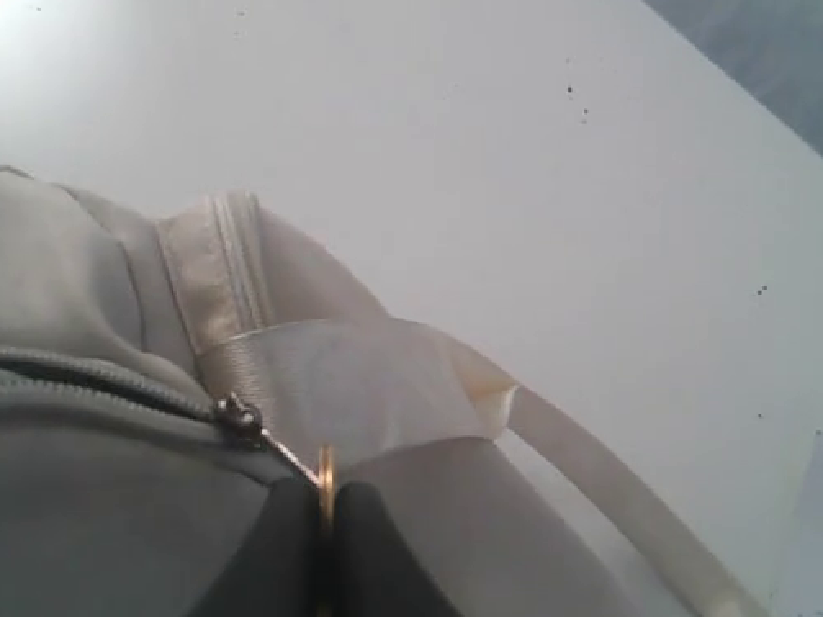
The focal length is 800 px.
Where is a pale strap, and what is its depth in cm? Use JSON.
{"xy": [607, 493], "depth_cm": 31.6}
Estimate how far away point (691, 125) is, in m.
0.405
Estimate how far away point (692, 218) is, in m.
0.378
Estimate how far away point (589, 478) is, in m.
0.320
